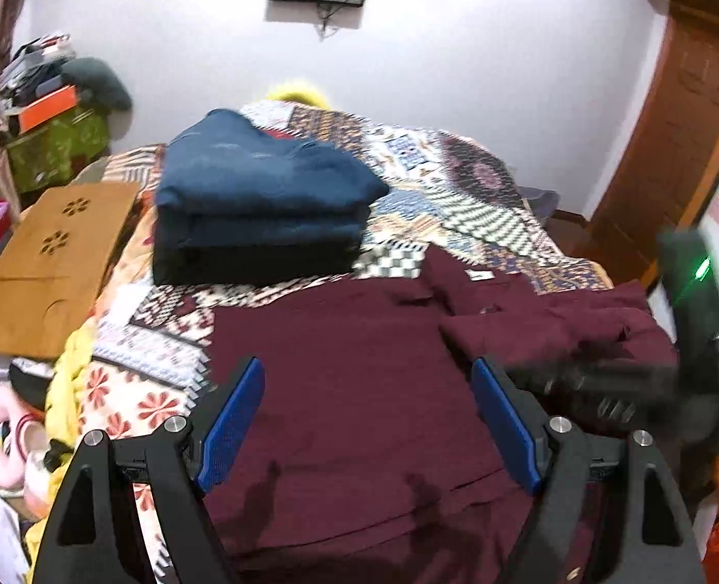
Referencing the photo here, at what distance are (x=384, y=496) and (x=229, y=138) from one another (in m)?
0.418

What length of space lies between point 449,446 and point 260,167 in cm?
31.1

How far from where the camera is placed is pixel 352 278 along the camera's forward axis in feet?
1.263

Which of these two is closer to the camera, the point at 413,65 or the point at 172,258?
the point at 172,258

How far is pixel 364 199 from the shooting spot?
0.331 metres

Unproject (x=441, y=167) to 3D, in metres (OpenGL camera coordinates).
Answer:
(0.194, 0.296, -0.698)

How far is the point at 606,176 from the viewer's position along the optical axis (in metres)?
1.657

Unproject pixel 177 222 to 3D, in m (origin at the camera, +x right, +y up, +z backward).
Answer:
(-0.172, 0.063, -0.258)

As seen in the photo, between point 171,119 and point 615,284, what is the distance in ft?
9.044

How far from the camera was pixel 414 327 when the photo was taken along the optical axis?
13.05 inches

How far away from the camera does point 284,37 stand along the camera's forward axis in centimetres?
102.5

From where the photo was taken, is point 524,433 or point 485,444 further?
point 485,444

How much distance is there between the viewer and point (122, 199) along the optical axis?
579 millimetres

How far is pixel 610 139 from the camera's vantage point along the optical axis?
148.4 centimetres

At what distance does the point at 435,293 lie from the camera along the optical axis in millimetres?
368

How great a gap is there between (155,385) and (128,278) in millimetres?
242

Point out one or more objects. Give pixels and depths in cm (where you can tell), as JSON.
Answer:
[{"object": "wooden door", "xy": [677, 125]}, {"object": "patterned quilt", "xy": [445, 187], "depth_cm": 65.9}, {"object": "maroon button shirt", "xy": [347, 367], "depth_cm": 27.7}, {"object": "brown board", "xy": [53, 259]}]

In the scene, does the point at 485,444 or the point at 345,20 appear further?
the point at 345,20
